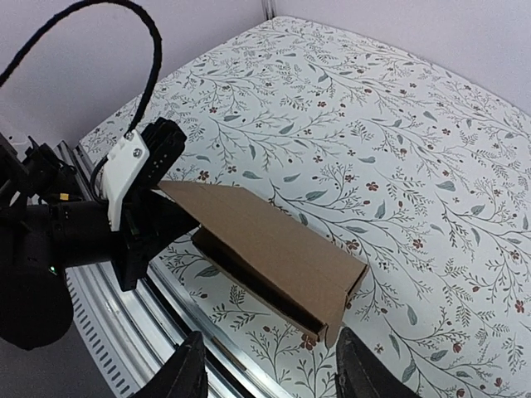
How far is it, along the gripper's heading, from the fingertips to the box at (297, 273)?
[A] 16cm
[B] 49cm
[C] 28cm
[D] 9cm

D

The gripper needs to line up with the box; what side-to-side move does that take?
[A] right: 2cm
[B] left: 2cm

A

